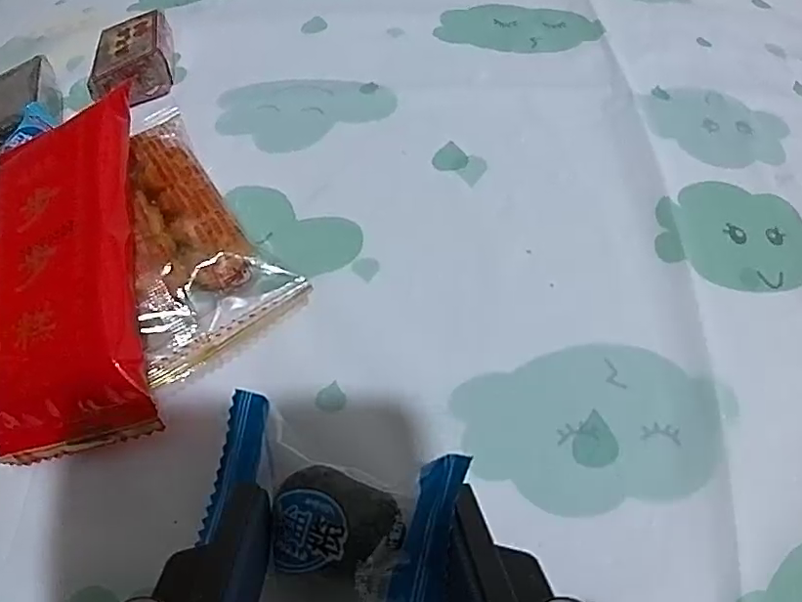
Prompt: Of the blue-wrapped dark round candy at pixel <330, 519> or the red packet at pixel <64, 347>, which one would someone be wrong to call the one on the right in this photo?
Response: The red packet

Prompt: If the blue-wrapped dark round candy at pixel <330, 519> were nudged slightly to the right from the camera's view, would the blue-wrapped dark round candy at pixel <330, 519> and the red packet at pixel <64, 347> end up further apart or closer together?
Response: Further apart

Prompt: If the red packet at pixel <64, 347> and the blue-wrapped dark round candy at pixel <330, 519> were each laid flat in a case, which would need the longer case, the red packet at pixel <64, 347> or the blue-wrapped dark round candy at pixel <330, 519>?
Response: The red packet

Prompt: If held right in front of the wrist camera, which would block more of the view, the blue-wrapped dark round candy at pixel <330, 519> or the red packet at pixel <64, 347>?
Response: The red packet

